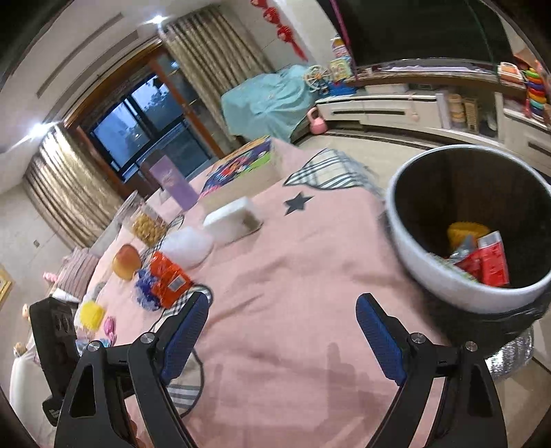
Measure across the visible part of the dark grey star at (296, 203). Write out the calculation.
Physical size ≈ 4.2 cm
Endpoints: (286, 210), (310, 195)
Size in the image = √((310 - 286)² + (210 - 195)²) = 28 px
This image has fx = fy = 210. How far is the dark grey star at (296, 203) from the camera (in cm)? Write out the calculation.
Depth = focal length · physical size / size in the image = 210 · 4.2 / 28 = 31.5 cm
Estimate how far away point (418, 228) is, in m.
0.21
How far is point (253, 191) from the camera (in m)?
0.40
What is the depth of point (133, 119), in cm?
276.9
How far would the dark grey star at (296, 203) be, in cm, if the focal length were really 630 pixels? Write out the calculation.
Depth = focal length · physical size / size in the image = 630 · 4.2 / 28 = 94.5 cm
